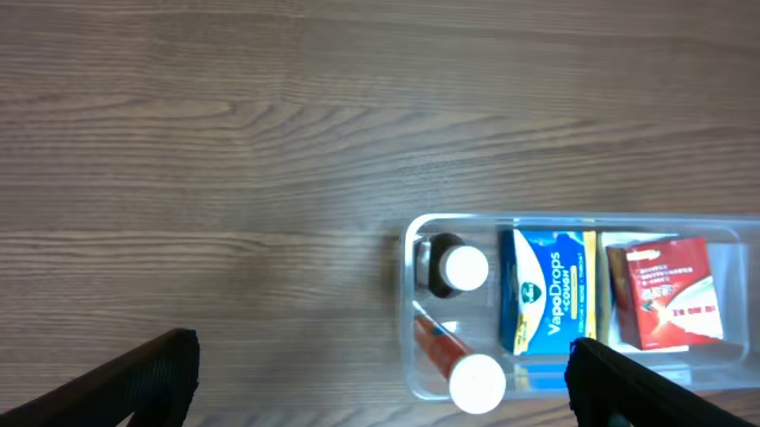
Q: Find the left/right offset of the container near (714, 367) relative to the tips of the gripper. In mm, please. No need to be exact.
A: right: 285
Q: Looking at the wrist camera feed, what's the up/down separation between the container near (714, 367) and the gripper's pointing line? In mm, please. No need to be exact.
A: down: 189
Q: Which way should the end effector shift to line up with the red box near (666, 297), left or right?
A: right
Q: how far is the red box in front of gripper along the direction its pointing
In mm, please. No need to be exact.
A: 186
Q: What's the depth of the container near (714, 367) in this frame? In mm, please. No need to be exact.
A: 327
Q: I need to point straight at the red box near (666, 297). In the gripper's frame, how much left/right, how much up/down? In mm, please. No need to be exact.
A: right: 239, down: 130
